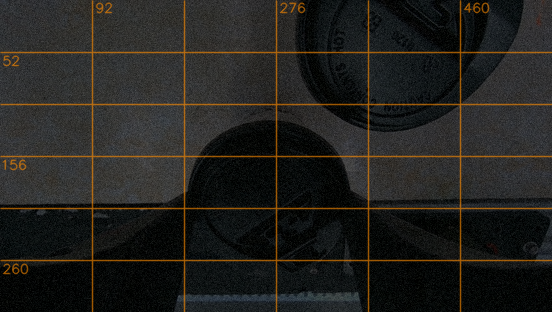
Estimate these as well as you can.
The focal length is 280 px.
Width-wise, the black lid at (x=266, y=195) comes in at 7.5 cm.
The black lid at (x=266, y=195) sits 13.6 cm from the camera.
